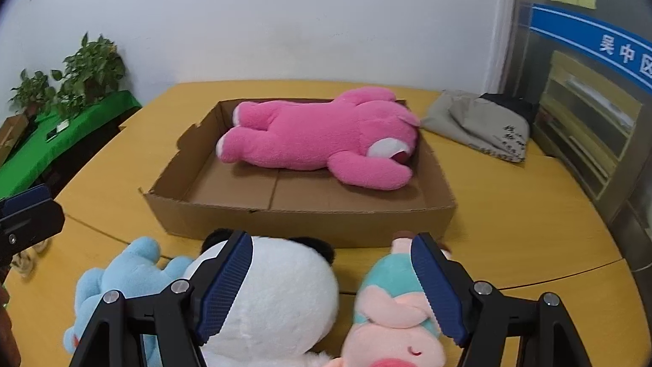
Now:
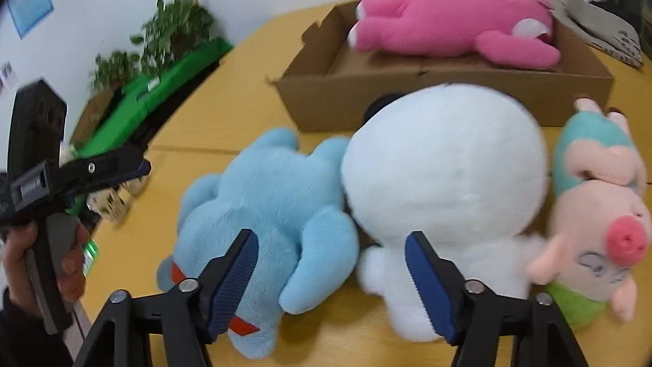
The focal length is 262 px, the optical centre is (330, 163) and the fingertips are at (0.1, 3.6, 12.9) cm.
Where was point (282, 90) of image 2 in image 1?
[150, 202]
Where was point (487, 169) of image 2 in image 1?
[257, 321]
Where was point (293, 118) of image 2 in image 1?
[160, 222]
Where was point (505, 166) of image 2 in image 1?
[273, 319]
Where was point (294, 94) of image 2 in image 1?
[159, 207]
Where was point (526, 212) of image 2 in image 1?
[296, 346]
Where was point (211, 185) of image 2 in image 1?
[97, 279]
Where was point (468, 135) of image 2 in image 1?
[247, 297]
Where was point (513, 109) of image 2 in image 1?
[303, 267]
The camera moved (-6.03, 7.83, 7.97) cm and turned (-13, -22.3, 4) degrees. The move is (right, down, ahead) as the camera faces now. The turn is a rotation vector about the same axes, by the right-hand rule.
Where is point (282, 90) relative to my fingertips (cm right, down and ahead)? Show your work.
Match in image 1: (150, 202)
Lens distortion: too large to triangulate
Depth by eye ≈ 31.9 cm
Right of the camera ≈ -6.1 cm
Down from the camera ≈ -9.1 cm
From the fingertips = (right, down, depth) - fingertips = (-6.1, -9.1, 31.9) - (0.1, 3.6, 12.9) = (-6.2, -12.7, 19.0) cm
Between the fingers? no
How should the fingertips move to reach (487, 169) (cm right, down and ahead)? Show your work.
Match in image 1: (257, 321)
Lens distortion: too large to triangulate
Depth by eye ≈ 12.1 cm
Right of the camera ≈ 8.3 cm
Down from the camera ≈ 0.4 cm
From the fingertips = (right, down, depth) - fingertips = (8.3, 0.4, 12.1) - (0.1, 3.6, 12.9) = (8.2, -3.2, -0.8) cm
Between the fingers? no
